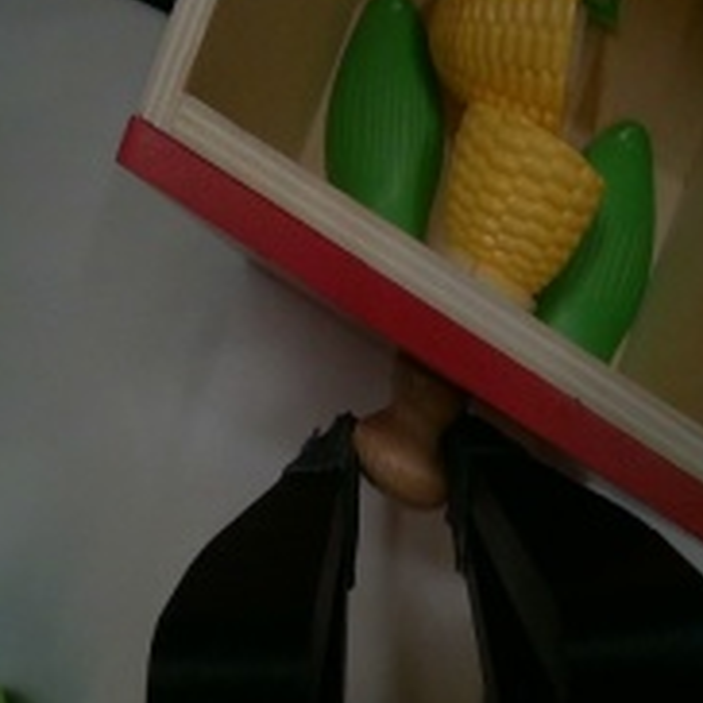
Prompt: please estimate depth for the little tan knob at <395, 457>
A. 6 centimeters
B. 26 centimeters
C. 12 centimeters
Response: C.

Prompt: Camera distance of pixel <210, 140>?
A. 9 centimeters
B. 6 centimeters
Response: A.

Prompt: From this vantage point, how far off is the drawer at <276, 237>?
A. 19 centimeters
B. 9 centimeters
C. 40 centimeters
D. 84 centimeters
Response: B.

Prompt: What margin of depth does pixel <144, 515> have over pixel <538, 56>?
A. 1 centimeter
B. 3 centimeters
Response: B.

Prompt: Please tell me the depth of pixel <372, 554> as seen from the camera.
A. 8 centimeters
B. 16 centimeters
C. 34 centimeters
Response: B.

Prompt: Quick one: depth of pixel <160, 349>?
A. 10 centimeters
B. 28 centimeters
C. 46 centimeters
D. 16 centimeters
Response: D.

